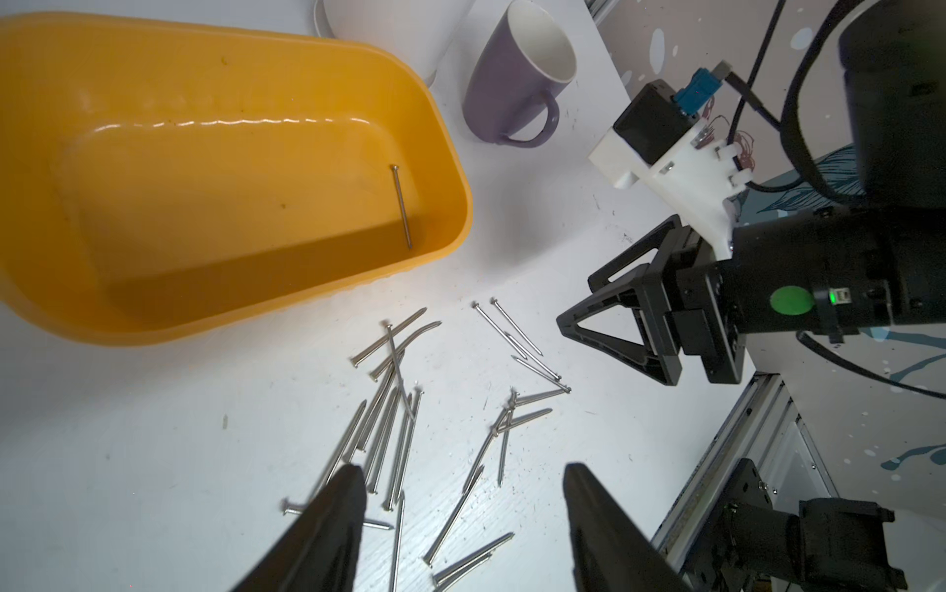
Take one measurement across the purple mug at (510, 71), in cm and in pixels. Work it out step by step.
Real span ≈ 8.5 cm
Edges: (478, 60), (561, 90)
Span in the image = √((561 - 478)² + (90 - 60)²) = 88 px
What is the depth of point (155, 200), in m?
0.212
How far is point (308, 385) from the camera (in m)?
0.230
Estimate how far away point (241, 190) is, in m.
0.238
